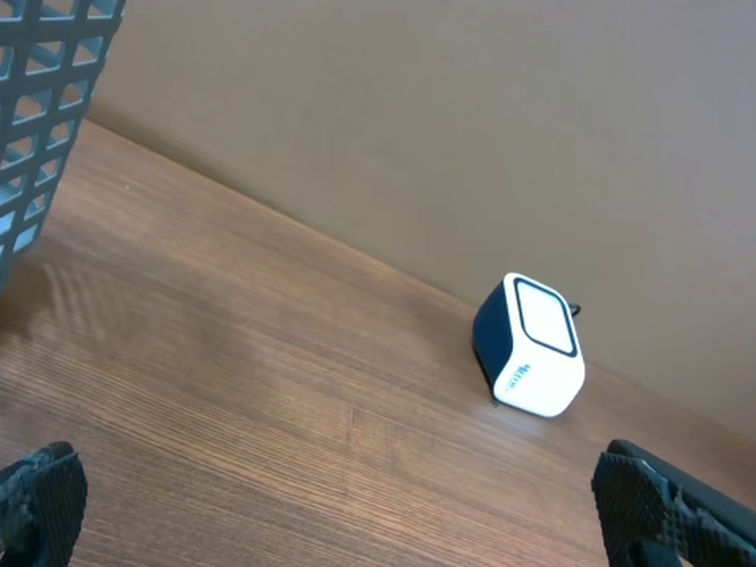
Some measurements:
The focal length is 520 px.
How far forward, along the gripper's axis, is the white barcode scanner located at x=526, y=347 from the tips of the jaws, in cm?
approximately 33.7 cm

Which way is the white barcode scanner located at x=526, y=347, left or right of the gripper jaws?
right

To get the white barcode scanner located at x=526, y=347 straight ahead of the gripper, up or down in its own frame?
down

